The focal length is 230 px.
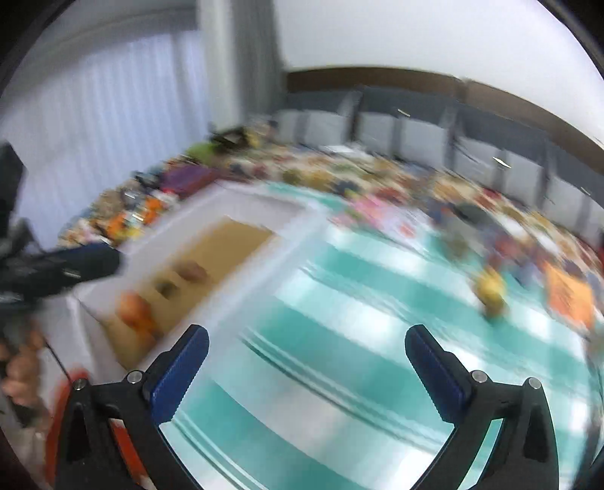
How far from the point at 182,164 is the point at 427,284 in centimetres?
147.5

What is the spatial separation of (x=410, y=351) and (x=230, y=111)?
191.4 cm

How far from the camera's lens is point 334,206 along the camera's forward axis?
23.96 inches

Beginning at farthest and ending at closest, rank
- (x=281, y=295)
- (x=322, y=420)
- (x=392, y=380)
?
(x=281, y=295)
(x=392, y=380)
(x=322, y=420)

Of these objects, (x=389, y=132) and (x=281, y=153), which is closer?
(x=389, y=132)

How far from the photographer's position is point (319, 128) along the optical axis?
127.4 centimetres

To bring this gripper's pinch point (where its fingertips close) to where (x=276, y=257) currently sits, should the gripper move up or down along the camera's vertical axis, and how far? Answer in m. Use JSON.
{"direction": "up", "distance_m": 0.039}

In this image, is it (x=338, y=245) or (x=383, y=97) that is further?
(x=383, y=97)

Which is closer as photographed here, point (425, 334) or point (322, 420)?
point (425, 334)

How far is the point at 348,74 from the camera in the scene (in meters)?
1.129

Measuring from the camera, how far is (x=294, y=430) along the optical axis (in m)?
0.230

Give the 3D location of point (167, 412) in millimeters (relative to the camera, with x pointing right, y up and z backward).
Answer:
(-49, -54, -58)

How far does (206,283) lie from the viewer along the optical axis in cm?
42.4

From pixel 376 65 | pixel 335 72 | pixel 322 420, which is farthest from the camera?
pixel 335 72

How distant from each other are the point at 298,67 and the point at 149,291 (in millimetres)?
1805

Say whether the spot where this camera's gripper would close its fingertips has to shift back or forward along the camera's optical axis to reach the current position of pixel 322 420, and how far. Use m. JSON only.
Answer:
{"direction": "forward", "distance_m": 0.109}

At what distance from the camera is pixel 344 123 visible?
1238mm

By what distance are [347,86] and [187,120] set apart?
7.493ft

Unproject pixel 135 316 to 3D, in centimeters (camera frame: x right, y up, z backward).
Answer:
(-30.7, -10.4, -32.8)

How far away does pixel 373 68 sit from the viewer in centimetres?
102.4

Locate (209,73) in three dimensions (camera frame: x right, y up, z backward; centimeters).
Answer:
(-77.0, 149.3, -129.5)

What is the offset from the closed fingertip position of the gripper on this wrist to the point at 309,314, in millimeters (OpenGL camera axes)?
(5, -52, -238)

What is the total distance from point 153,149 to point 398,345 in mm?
3146

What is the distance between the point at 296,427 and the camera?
0.233 m

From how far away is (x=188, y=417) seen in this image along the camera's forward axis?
236 mm

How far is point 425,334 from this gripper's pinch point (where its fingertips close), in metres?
0.065

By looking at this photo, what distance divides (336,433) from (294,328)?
17.4 centimetres
